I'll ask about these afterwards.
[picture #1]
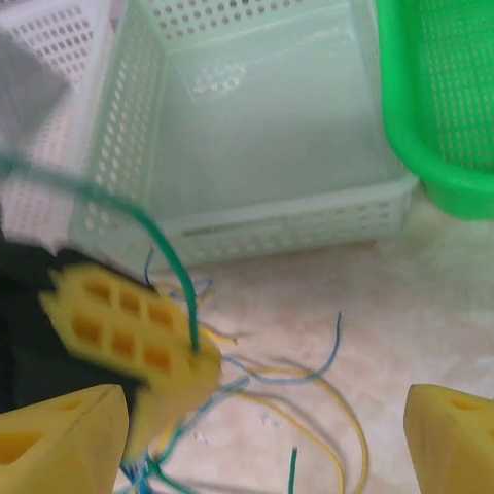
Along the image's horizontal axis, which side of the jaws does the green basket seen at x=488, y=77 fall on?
right
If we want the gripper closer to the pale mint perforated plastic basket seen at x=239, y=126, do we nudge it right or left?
left
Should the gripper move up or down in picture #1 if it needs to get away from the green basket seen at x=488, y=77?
down
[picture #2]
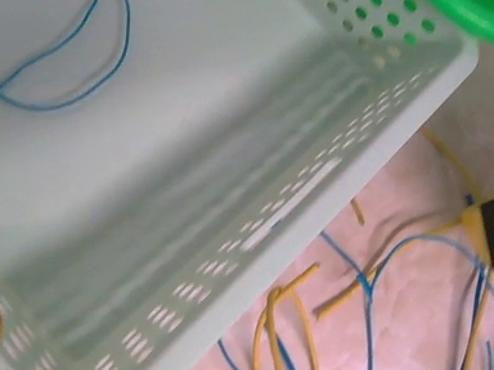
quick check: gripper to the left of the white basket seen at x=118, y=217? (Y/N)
N
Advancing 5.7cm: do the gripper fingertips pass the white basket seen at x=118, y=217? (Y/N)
N
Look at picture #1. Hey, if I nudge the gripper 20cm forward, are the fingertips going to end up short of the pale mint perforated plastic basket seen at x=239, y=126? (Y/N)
Y
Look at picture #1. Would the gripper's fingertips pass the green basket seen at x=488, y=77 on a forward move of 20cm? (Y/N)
N
